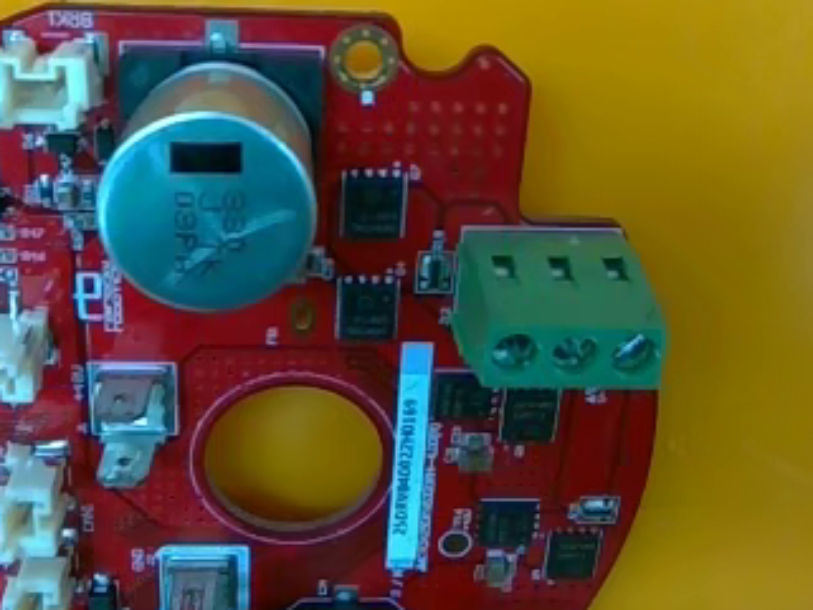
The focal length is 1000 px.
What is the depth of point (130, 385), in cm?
10.1
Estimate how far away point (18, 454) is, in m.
0.103
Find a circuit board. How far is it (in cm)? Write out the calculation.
Position in the image: (226, 375)
Edges: (66, 5), (282, 608)
Span in pixels = sqrt((282 - 66)**2 + (608 - 5)**2) = 641 px
Actual span ~ 6.8 cm
Distance = focal length * actual span / span in pixels = 1000 * 6.8 / 641 = 10.6 cm
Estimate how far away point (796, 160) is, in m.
0.099
